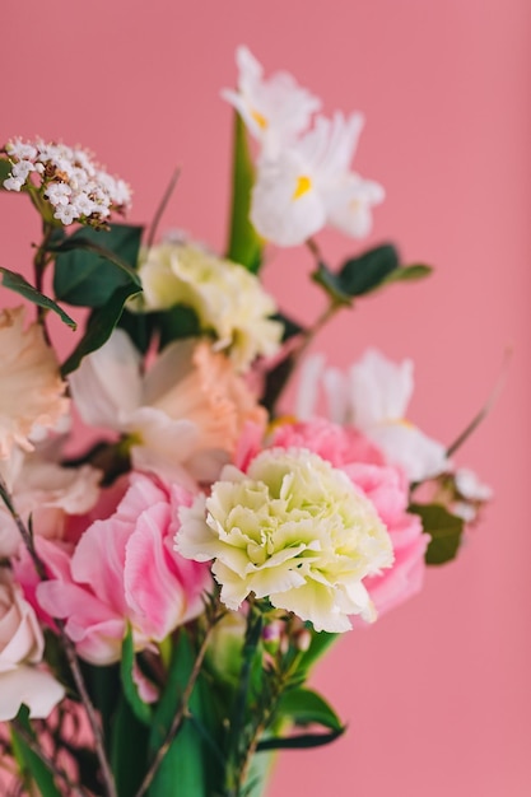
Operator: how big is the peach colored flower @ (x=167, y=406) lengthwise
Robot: Around 6.9 centimetres long.
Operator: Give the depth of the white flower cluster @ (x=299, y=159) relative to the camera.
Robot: The depth is 53.3 centimetres.
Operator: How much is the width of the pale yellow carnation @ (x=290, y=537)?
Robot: Something like 5.9 centimetres.
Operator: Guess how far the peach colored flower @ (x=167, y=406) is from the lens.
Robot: The depth is 51.6 centimetres.
